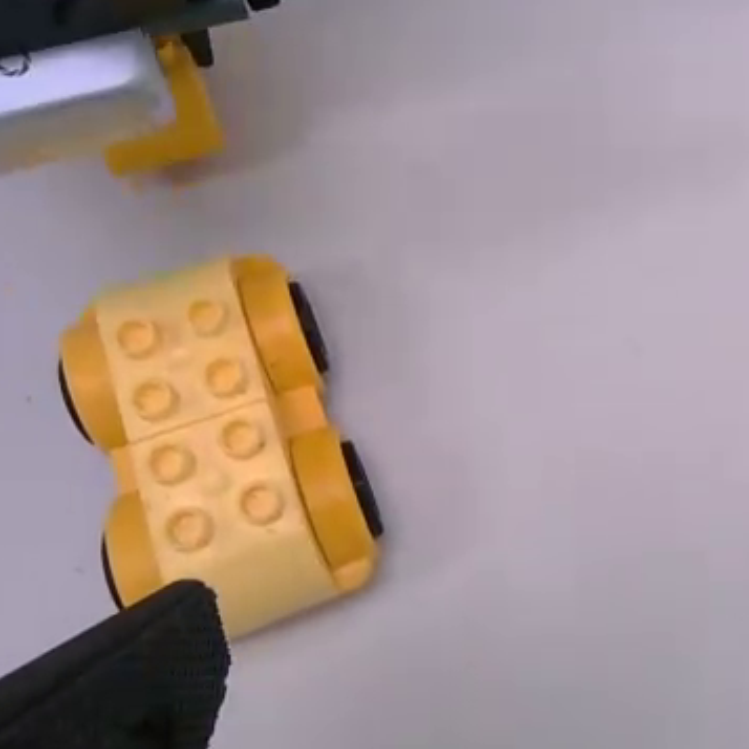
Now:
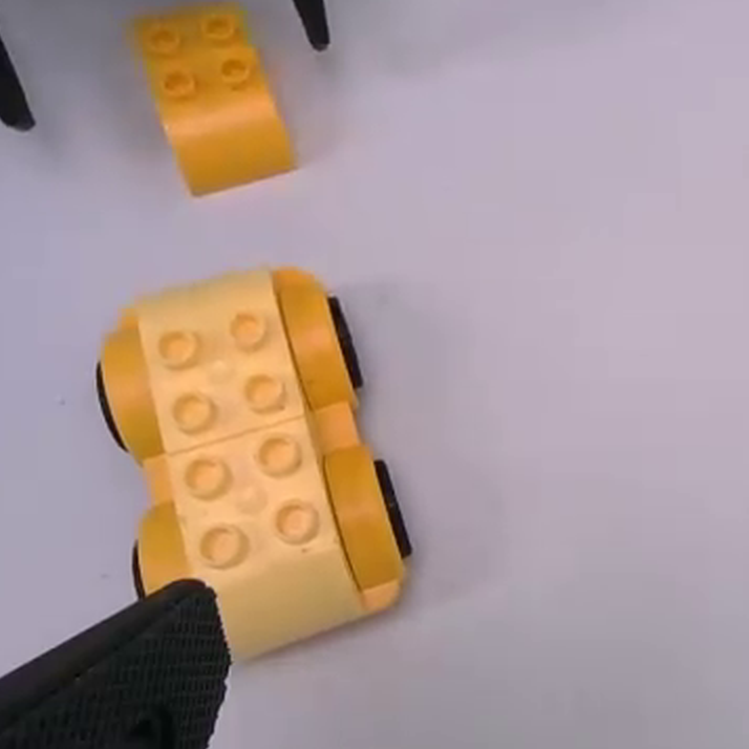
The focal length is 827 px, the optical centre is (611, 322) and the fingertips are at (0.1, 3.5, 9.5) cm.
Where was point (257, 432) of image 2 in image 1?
[219, 416]
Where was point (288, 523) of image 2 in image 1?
[252, 504]
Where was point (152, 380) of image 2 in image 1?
[112, 370]
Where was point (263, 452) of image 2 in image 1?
[225, 435]
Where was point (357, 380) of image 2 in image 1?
[322, 364]
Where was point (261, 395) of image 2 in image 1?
[221, 380]
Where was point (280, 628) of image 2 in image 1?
[255, 610]
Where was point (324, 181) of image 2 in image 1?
[280, 169]
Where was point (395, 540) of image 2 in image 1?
[365, 519]
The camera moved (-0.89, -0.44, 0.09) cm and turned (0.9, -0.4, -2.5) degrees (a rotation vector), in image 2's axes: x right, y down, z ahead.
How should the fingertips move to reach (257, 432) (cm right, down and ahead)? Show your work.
Same point in image 1: (219, 416)
Lens distortion: small
Without the rotation = (219, 416) rotated by (-0.9, 0.4, 2.5) degrees = (221, 412)
Shift in x = 221 - 257 = -36 px
Pixels from centre = 221 - 611 = -390 px
Depth = (focal length × move right - pixels from centre × move ahead) / shift = (827 × (-0.89) - (-390) × 0.09) / (-36) = (-736.03 - (-35.1)) / (-36) = -700.93 / (-36) = 19.5 cm
Right of the camera = (x - centre x) × depth / focal length = (257 - 611) × 19.5 / 827 = -8.3 cm
Down from the camera = (y - centre y) × depth / focal length = (432 - 322) × 19.5 / 827 = 2.6 cm
Offset = (right, down, depth) - fingertips = (-8.3, 2.6, 19.5) - (0.1, 3.5, 9.5) = (-8.4, -0.9, 10.0) cm
Between the fingers? no
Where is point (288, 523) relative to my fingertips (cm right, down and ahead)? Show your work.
Same point in image 1: (252, 504)
Lens distortion: small
Without the rotation = (252, 504) rotated by (-0.9, 0.4, 2.5) degrees = (250, 501)
Shift in x = 250 - 288 = -38 px
Pixels from centre = 250 - 611 = -361 px
Depth = (focal length × move right - pixels from centre × move ahead) / shift = (827 × (-0.89) - (-361) × 0.09) / (-38) = (-736.03 - (-32.49)) / (-38) = -703.54 / (-38) = 18.5 cm
Right of the camera = (x - centre x) × depth / focal length = (288 - 611) × 18.5 / 827 = -7.2 cm
Down from the camera = (y - centre y) × depth / focal length = (523 - 322) × 18.5 / 827 = 4.5 cm
Offset = (right, down, depth) - fingertips = (-7.2, 4.5, 18.5) - (0.1, 3.5, 9.5) = (-7.3, 1.0, 9.0) cm
Between the fingers? no
